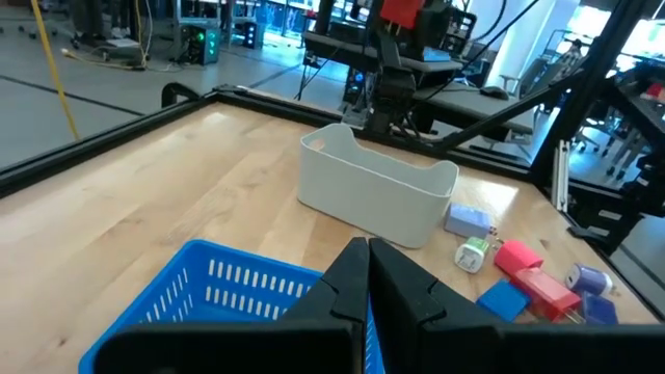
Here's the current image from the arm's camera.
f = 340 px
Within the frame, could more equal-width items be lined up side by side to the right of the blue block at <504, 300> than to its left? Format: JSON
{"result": "no"}
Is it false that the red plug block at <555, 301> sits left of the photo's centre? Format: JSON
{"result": "yes"}
